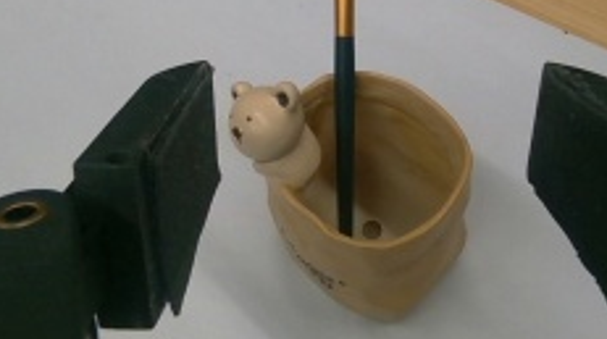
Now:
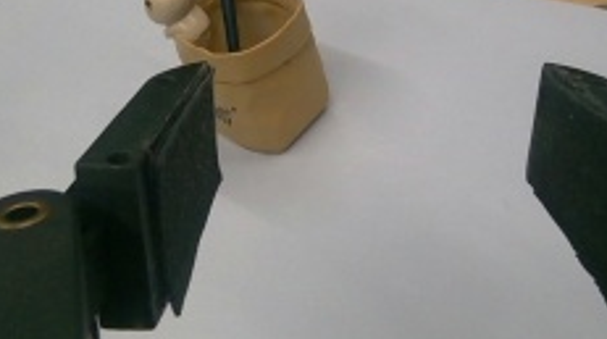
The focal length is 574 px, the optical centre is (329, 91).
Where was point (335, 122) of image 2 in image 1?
[459, 279]
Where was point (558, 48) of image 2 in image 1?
out of view
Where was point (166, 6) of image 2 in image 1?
[257, 138]
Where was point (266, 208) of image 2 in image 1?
out of view
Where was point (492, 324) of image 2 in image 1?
out of view
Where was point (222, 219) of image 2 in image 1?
out of view
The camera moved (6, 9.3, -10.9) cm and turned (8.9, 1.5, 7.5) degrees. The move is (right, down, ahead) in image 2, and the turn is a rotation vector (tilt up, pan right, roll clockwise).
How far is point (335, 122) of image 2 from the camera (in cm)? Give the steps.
Same point in image 1: (459, 279)
Lens distortion: small
Without the rotation = (459, 279) rotated by (-8.9, -1.5, -7.5) degrees = (482, 363)
Disparity in y = 363 - 122 = 241 px
Pixels from centre = 363 - 91 = 272 px
Depth = (focal length * move down - pixels from centre * move ahead) / disparity = (574 * 9.3 - 272 * (-10.9)) / 241 = (5338.2 - (-2964.8)) / 241 = 8303 / 241 = 34.5 cm
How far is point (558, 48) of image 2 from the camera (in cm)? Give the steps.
Same point in image 1: out of view, so can't triangulate
Depth ~ 35.2 cm
